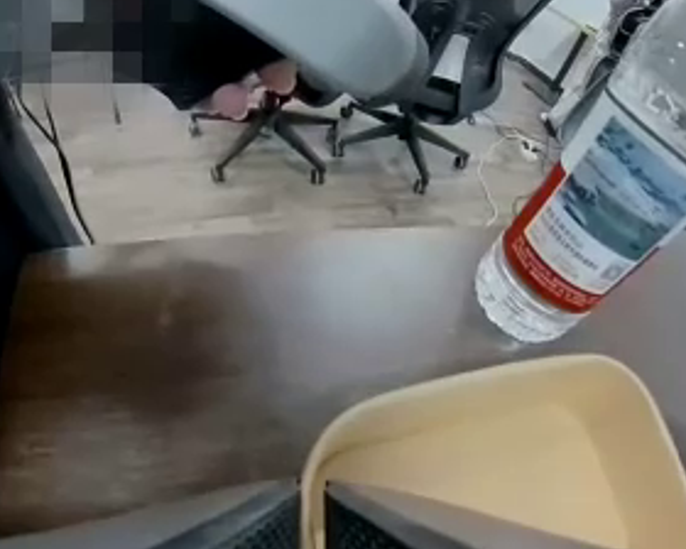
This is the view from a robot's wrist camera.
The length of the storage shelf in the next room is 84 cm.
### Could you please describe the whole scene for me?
A clear plastic bottle with a red, white and blue label and a pale yellow tray are on a dark brown table, with parts of a gripper at the bottom edge. Beyond the table, wheeled office chairs stand on a light wood-look floor, and some cables are lying about. Part of the top left corner is pixelated.

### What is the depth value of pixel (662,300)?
273 mm.

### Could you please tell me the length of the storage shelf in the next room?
The storage shelf in the next room is 84 cm long.

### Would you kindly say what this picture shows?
It shows a close view of a dark brown tabletop with a plastic bottle and a pale yellow tray on it, with office chairs on the floor beyond.

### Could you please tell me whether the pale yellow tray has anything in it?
The part of the tray that can be seen is empty.

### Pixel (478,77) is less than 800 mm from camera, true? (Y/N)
N.

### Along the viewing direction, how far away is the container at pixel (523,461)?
147 mm.

